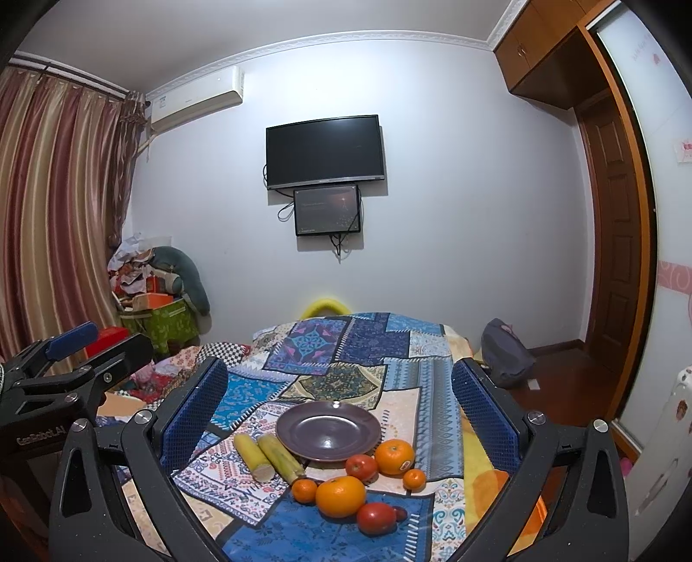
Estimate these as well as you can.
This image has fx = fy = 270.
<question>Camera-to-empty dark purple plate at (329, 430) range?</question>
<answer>Roughly 0.46 m from the viewpoint.</answer>
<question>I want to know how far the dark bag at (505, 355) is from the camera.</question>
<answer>It's 1.39 m away.</answer>
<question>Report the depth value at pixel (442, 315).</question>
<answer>The camera is 1.66 m from pixel (442, 315).</answer>
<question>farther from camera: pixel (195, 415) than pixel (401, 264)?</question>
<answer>no</answer>
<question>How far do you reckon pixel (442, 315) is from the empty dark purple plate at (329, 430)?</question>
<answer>Somewhere around 1.39 m.</answer>
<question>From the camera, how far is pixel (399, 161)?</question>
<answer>Roughly 1.51 m.</answer>
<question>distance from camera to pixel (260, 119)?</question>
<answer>Roughly 1.55 m from the viewpoint.</answer>
